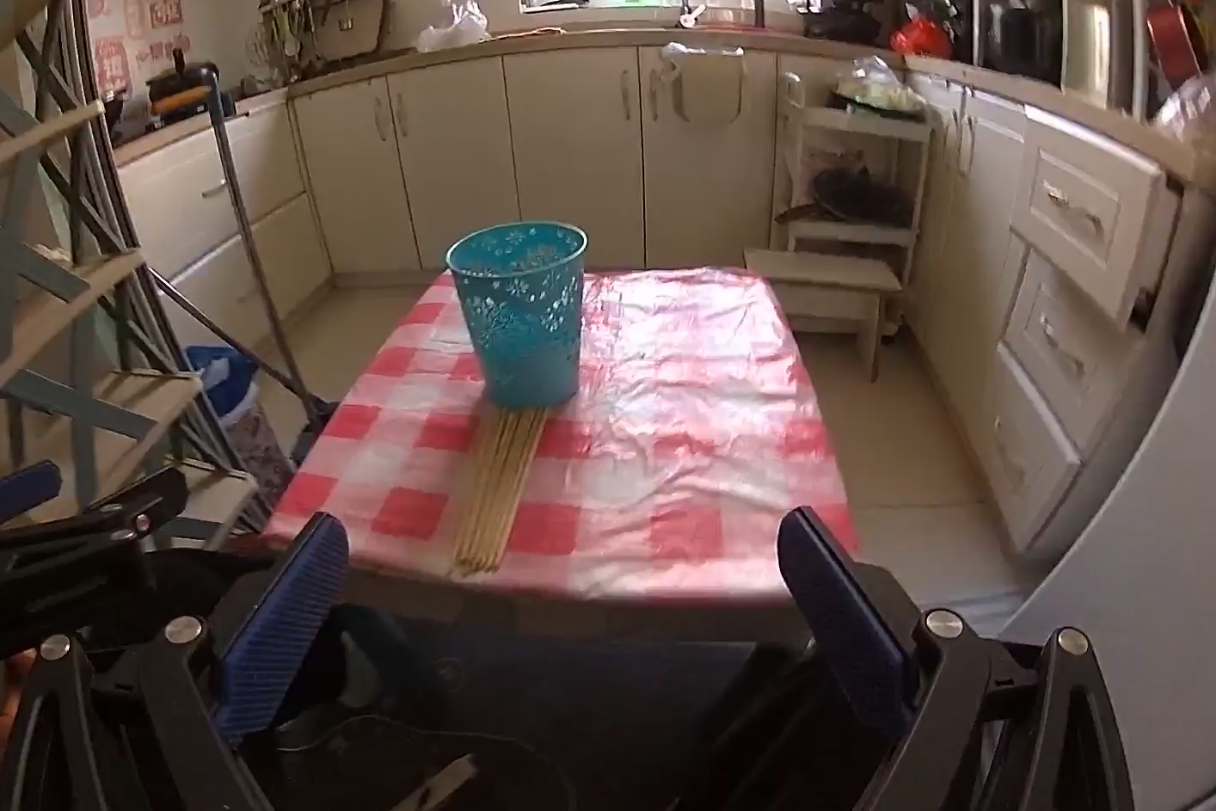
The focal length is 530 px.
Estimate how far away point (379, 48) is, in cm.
167.5
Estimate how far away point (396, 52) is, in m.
1.643
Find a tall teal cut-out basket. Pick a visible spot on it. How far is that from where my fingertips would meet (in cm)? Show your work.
Where the fingertips would meet: at (568, 515), depth ≈ 12.9 cm
Tall teal cut-out basket: at (518, 276), depth ≈ 41.0 cm
Forward = object depth − fingertip depth = 41.0 − 12.9 = 28.1 cm
Right of the fingertips ≈ -3.7 cm
Down from the fingertips ≈ -11.0 cm
Total distance = √(forward² + right² + down²) = √(28.1² + (-3.7)² + (-11.0)²) = 30.4 cm
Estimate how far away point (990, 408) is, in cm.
81.0
